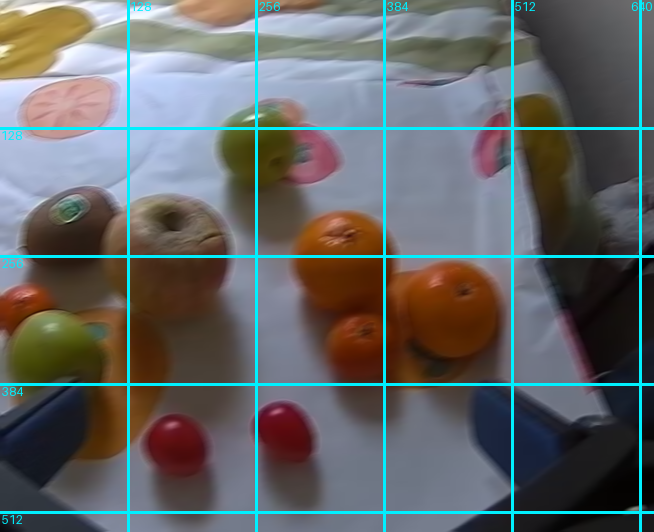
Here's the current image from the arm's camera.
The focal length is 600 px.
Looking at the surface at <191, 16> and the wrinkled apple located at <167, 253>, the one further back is the surface at <191, 16>.
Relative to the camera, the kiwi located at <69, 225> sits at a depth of 33.7 cm.
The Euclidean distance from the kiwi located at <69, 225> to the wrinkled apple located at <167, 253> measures 8.1 cm.
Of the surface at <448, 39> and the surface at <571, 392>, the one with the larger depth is the surface at <448, 39>.
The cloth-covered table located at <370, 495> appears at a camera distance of 30.5 cm.
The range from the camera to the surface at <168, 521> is 28.2 cm.
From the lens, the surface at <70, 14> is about 80.1 cm away.
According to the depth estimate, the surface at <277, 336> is 35.3 cm from the camera.
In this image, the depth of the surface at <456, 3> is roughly 88.7 cm.
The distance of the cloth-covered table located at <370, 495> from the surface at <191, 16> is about 75.6 cm.
